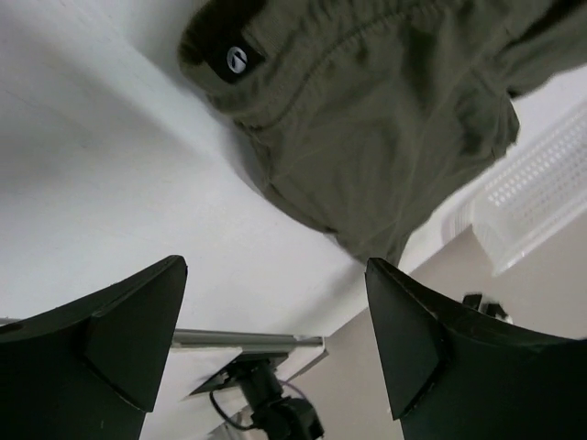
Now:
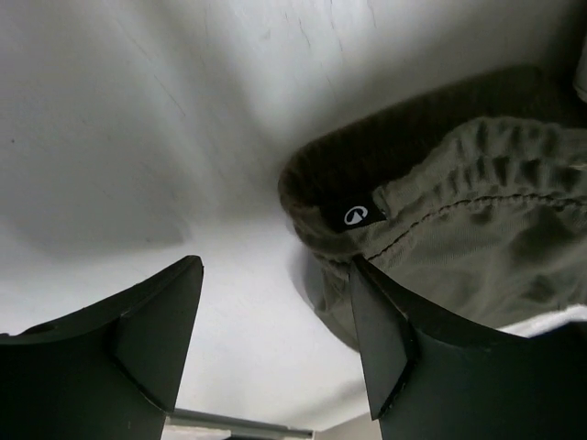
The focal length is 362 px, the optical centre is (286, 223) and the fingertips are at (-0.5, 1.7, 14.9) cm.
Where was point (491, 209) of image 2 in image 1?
[363, 42]
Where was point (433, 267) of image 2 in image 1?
[349, 122]
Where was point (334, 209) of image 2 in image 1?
[217, 57]
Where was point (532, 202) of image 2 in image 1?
[390, 22]
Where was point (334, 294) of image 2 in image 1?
[265, 163]
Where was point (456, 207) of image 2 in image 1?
[336, 50]
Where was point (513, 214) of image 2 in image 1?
[384, 42]
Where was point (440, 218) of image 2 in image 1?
[329, 67]
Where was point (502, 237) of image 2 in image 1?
[389, 71]
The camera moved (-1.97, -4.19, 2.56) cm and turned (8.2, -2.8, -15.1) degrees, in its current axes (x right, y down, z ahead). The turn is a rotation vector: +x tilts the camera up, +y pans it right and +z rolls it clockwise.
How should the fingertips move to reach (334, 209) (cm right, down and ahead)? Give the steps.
Match in image 1: (217, 57)
Lens distortion: small
Without the rotation = (217, 57) rotated by (-8.2, 2.8, 15.1) degrees = (274, 107)
Parallax in y = 107 - 209 = -102 px
Pixels from centre = 107 - 223 = -116 px
Depth = (focal length · move down - pixels from centre · move ahead) / parallax = (362 · (-4.19) - (-116) · 2.56) / (-102) = (-1516.78 - (-296.96)) / (-102) = -1219.82 / (-102) = 12.0 cm
Right of the camera = (x - centre x) · depth / focal length = (334 - 286) · 12.0 / 362 = 1.6 cm
Down from the camera = (y - centre y) · depth / focal length = (209 - 223) · 12.0 / 362 = -0.5 cm
Offset = (right, down, depth) - fingertips = (1.6, -0.5, 12.0) - (-0.5, 1.7, 14.9) = (2.1, -2.2, -2.9) cm
Between the fingers? no
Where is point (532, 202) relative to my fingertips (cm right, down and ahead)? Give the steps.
Match in image 1: (390, 22)
Lens distortion: small
Without the rotation = (390, 22) rotated by (-8.2, 2.8, 15.1) degrees = (443, 116)
Parallax in x = 443 - 532 = -89 px
Pixels from centre = 443 - 286 = 157 px
Depth = (focal length · move right - pixels from centre · move ahead) / parallax = (362 · (-1.97) - 157 · 2.56) / (-89) = (-713.14 - 401.92) / (-89) = -1115.06 / (-89) = 12.5 cm
Right of the camera ≈ 8.6 cm
Down from the camera ≈ -0.8 cm
Offset = (right, down, depth) - fingertips = (8.6, -0.8, 12.5) - (-0.5, 1.7, 14.9) = (9.1, -2.5, -2.4) cm
Between the fingers? no
